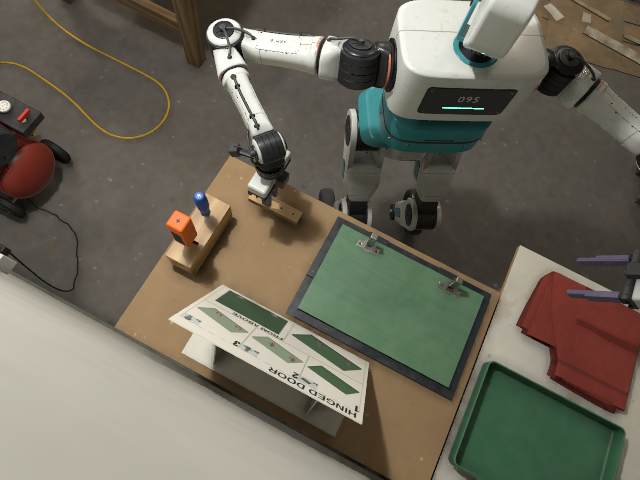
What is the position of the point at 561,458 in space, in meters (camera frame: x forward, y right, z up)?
(1.171, 0.597, -0.540)

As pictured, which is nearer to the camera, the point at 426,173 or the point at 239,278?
the point at 239,278

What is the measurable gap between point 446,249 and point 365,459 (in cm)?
128.0

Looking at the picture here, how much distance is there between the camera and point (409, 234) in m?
2.125

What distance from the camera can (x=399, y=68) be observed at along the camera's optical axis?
1.020 meters

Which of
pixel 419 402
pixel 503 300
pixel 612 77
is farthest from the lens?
pixel 612 77

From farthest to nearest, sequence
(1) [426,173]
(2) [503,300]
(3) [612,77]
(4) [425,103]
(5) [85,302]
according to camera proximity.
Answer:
(3) [612,77] > (5) [85,302] > (1) [426,173] > (2) [503,300] > (4) [425,103]

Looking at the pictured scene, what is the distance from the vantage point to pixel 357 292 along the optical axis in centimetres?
122.3

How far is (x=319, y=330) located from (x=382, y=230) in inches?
42.69

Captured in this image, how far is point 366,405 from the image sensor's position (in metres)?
1.154

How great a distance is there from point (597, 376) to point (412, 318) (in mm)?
504

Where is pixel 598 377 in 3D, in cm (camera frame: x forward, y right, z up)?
(122.5, 72.0, -35.6)

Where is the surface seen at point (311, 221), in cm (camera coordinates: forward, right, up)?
(130.0, -2.3, 5.1)

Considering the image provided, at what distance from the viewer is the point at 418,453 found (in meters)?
1.129

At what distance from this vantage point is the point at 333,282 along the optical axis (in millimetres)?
1226

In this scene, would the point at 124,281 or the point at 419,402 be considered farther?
the point at 124,281

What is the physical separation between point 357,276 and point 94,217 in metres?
1.402

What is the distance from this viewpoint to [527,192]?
234.4cm

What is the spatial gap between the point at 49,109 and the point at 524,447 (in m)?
2.375

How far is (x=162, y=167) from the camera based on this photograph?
2.203m

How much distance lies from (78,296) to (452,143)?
161.2 centimetres

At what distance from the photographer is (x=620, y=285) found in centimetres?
222.5

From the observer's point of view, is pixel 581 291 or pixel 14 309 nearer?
pixel 14 309
